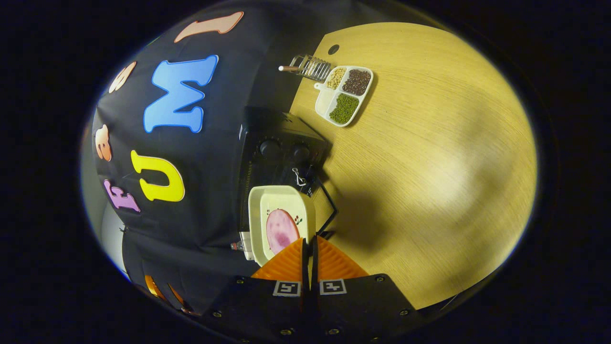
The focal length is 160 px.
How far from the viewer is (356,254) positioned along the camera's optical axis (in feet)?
0.82

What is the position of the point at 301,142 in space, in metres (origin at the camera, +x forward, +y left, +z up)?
(0.285, 0.008, 0.071)

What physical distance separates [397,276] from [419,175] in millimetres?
187

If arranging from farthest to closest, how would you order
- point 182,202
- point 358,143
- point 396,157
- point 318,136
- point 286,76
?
1. point 182,202
2. point 286,76
3. point 318,136
4. point 358,143
5. point 396,157

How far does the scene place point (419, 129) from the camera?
155 mm

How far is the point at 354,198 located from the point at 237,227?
13.59 inches

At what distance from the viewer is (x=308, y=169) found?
1.088 ft

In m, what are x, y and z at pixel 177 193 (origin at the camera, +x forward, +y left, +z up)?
(0.545, 0.634, -0.103)

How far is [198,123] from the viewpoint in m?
0.43

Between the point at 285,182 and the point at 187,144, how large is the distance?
46.7 centimetres

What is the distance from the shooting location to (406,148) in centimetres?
17.8

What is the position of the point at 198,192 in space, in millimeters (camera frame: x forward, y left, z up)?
(604, 523, -97)

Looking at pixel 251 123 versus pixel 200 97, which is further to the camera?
pixel 200 97

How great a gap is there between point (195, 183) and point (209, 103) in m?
0.41

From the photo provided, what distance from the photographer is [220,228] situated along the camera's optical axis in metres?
0.72

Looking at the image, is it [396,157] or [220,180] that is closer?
[396,157]

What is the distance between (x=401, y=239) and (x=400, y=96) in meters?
0.25

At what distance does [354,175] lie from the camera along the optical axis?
268mm

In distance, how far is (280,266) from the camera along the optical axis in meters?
0.09

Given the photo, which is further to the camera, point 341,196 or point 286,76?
point 286,76

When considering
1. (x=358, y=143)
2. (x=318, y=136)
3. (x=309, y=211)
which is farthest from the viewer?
(x=318, y=136)

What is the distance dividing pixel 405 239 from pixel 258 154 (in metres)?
0.29

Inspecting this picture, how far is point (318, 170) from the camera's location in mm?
371
